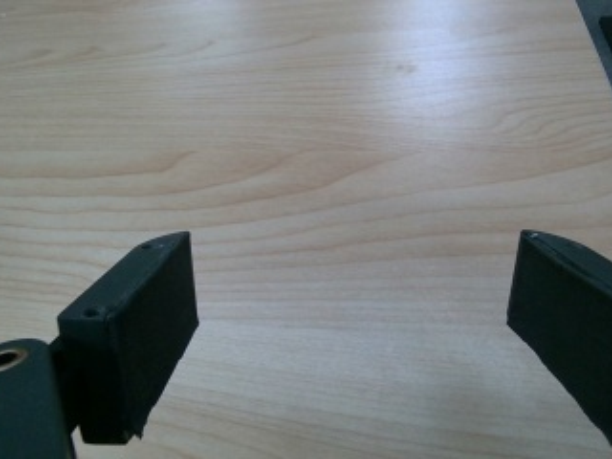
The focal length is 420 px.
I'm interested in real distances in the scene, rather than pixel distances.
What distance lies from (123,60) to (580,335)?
0.283 metres

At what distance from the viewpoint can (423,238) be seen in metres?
0.159

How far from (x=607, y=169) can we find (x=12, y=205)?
0.881 ft

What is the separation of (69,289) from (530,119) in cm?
21.2

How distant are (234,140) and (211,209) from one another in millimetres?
42

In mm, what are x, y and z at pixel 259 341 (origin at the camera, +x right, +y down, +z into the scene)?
(-16, 39, 147)

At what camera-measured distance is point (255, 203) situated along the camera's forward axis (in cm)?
18.2

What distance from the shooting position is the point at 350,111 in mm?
206

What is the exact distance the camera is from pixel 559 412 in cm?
12.0

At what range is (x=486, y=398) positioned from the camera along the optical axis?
125mm

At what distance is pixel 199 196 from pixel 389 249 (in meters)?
0.089

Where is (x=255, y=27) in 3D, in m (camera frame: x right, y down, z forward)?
(-0.032, -0.128, 0.263)

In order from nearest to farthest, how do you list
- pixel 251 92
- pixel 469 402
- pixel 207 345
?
pixel 469 402 → pixel 207 345 → pixel 251 92

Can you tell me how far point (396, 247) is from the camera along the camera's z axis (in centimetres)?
15.9

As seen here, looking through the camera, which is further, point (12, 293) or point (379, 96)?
point (379, 96)

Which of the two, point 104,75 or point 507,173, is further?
point 104,75

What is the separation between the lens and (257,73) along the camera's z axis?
236 millimetres

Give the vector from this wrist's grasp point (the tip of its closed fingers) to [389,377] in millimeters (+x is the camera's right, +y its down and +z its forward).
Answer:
(15, 41, 21)

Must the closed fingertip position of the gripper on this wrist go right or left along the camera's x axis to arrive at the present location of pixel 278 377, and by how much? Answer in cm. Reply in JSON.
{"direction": "left", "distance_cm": 2.1}

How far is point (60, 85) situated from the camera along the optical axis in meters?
0.260

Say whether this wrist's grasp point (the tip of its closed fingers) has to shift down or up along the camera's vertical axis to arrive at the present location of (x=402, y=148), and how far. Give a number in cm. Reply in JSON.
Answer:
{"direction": "up", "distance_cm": 4.3}

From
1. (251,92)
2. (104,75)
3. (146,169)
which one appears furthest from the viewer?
(104,75)

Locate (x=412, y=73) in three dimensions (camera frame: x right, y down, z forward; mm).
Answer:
(56, -82, 216)

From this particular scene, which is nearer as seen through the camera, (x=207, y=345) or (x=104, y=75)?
(x=207, y=345)

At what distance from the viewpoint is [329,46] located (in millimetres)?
240

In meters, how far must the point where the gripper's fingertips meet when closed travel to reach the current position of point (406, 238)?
0.056

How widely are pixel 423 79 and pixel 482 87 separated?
0.096 feet
